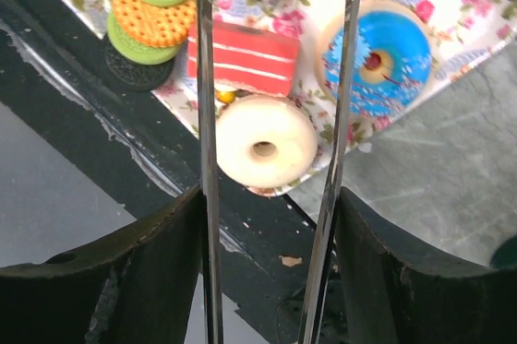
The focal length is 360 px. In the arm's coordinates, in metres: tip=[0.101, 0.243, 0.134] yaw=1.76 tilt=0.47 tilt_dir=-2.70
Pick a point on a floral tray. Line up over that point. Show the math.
Floral tray: at (461, 12)
Spot straight below the gripper: (292, 122)
Error right in the image: about 0.099 m
Error up in the image: about 0.063 m
Image right, in the arm's axes = (cos(yaw), sin(yaw)) = (cos(1.76), sin(1.76)) = (-0.188, 0.982)
Image up, in the arm's axes = (-sin(yaw), cos(yaw)) = (-0.982, -0.188)
Move = error right * image right + error up * image up = 0.099 * (-0.188, 0.982) + 0.063 * (-0.982, -0.188) = (-0.080, 0.085) m
New position = tip + move = (0.101, 0.243) + (-0.080, 0.085) = (0.021, 0.328) m
Distance to move = sqrt((-0.080)^2 + 0.085^2) = 0.117 m
Already lined up (within 0.02 m)? 0.117 >= 0.02, so no
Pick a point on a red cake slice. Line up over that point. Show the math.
Red cake slice: at (242, 59)
Spot straight below the gripper: (292, 122)
Error right in the image: about -0.032 m
Error up in the image: about 0.037 m
Image right, in the arm's axes = (cos(yaw), sin(yaw)) = (cos(1.76), sin(1.76)) = (-0.188, 0.982)
Image up, in the arm's axes = (-sin(yaw), cos(yaw)) = (-0.982, -0.188)
Move = error right * image right + error up * image up = -0.032 * (-0.188, 0.982) + 0.037 * (-0.982, -0.188) = (-0.030, -0.038) m
New position = tip + move = (0.101, 0.243) + (-0.030, -0.038) = (0.071, 0.205) m
Distance to move = sqrt((-0.030)^2 + (-0.038)^2) = 0.048 m
Already lined up (within 0.02 m)? 0.048 >= 0.02, so no
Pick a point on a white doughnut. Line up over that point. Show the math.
White doughnut: at (265, 142)
Spot straight below the gripper: (292, 122)
Error right in the image: about -0.020 m
Error up in the image: about -0.022 m
Image right, in the arm's axes = (cos(yaw), sin(yaw)) = (cos(1.76), sin(1.76)) = (-0.188, 0.982)
Image up, in the arm's axes = (-sin(yaw), cos(yaw)) = (-0.982, -0.188)
Move = error right * image right + error up * image up = -0.020 * (-0.188, 0.982) + (-0.022) * (-0.982, -0.188) = (0.025, -0.016) m
New position = tip + move = (0.101, 0.243) + (0.025, -0.016) = (0.126, 0.227) m
Distance to move = sqrt(0.025^2 + (-0.016)^2) = 0.030 m
Already lined up (within 0.02 m)? 0.030 >= 0.02, so no
